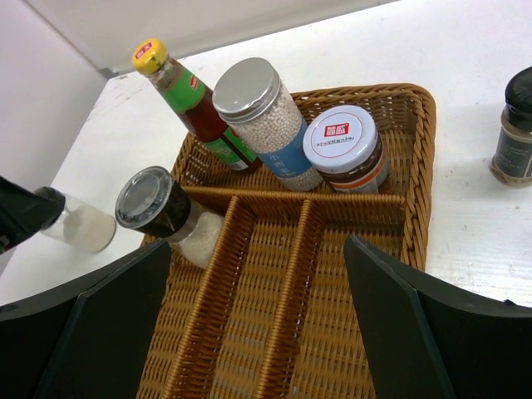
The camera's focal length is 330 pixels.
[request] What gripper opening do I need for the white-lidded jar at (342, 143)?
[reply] Approx. 57 millimeters
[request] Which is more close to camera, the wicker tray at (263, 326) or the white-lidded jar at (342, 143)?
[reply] The white-lidded jar
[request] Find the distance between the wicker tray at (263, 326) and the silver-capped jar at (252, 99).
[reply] Approx. 215 millimeters
